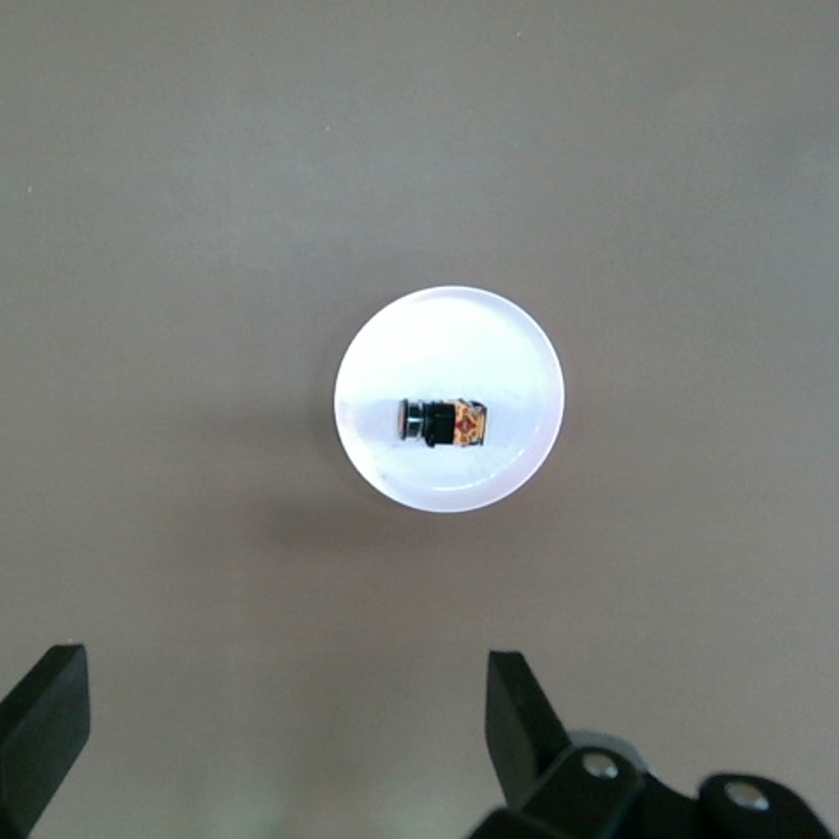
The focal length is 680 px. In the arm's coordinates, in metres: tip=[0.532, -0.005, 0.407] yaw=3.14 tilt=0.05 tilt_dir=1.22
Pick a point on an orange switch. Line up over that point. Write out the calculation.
Orange switch: pixel (444, 421)
Spot straight below the gripper: (329, 408)
Gap right in the picture ≈ 0.092 m
Gap up in the picture ≈ -0.007 m
Picture right, in the arm's axes = (cos(yaw), sin(yaw)) = (cos(3.14), sin(3.14)) = (-1.000, 0.002)
Picture up, in the arm's axes = (-sin(yaw), cos(yaw)) = (-0.002, -1.000)
Move = gap right * picture right + gap up * picture up = 0.092 * (-1.000, 0.002) + (-0.007) * (-0.002, -1.000) = (-0.092, 0.007) m
Target = tip + move = (0.532, -0.005) + (-0.092, 0.007) = (0.440, 0.002) m
Length of the move = sqrt((-0.092)^2 + 0.007^2) = 0.092 m
Lined up before moving (within 0.02 m)? 0.092 >= 0.02, so no
